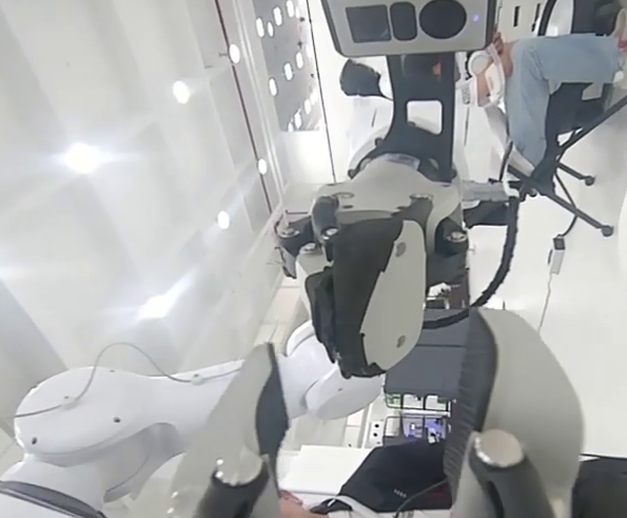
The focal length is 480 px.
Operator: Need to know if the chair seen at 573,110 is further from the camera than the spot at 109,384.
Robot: yes
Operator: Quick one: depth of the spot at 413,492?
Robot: approx. 0.93 m
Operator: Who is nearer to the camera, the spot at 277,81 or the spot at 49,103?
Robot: the spot at 49,103
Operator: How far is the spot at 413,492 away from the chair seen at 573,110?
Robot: approx. 2.15 m
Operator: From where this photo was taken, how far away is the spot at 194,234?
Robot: approx. 5.17 m
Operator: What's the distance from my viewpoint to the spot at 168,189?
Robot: approx. 4.94 m
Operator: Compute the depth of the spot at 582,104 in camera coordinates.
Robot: approx. 2.37 m
